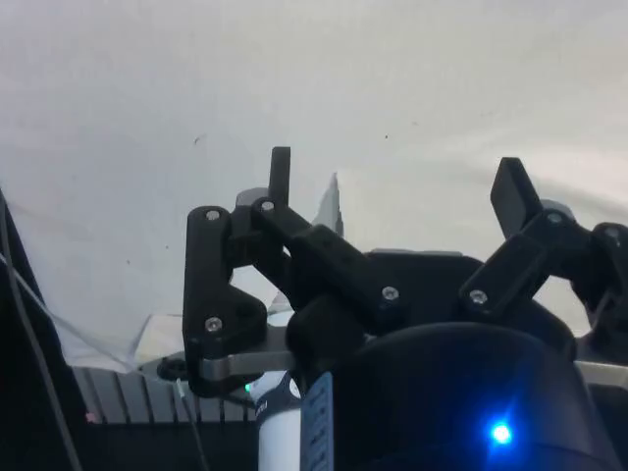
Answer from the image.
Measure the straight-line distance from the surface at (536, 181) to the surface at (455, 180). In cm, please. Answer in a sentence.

The direct distance between the surface at (536, 181) and the surface at (455, 180) works out to 9.4 cm.

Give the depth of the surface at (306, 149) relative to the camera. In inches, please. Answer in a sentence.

Along the camera's viewing axis, the surface at (306, 149) is 25.6 in out.

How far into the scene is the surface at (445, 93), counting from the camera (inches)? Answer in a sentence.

The z-distance from the camera to the surface at (445, 93) is 23.9 in.

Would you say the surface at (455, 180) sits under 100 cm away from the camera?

Yes.

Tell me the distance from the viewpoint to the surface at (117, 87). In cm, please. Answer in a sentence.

The surface at (117, 87) is at a depth of 58.6 cm.

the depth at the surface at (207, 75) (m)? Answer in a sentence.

Looking through the camera, the surface at (207, 75) is about 0.580 m away.

